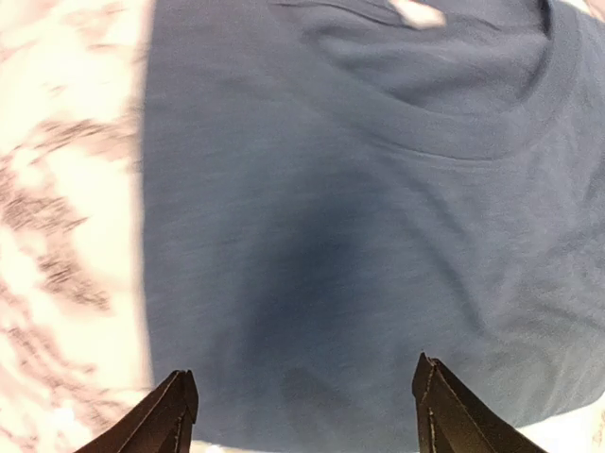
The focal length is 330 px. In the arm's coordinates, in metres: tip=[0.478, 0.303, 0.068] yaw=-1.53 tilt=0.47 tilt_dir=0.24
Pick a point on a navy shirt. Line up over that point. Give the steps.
Navy shirt: pixel (374, 191)
Going straight down, the gripper lands at: (309, 333)
Offset right in the picture ≈ 0.031 m
Offset up in the picture ≈ 0.068 m
Picture right, in the arm's axes = (cos(yaw), sin(yaw)) = (cos(-1.53), sin(-1.53)) = (0.041, -0.999)
Picture up, in the arm's axes = (-sin(yaw), cos(yaw)) = (0.999, 0.041)
Move = offset right * picture right + offset up * picture up = 0.031 * (0.041, -0.999) + 0.068 * (0.999, 0.041) = (0.069, -0.028) m
Target = tip + move = (0.478, 0.303) + (0.069, -0.028) = (0.547, 0.275) m
Length of the move = sqrt(0.069^2 + (-0.028)^2) = 0.074 m
Lined up before moving (within 0.02 m)? 0.074 >= 0.02, so no
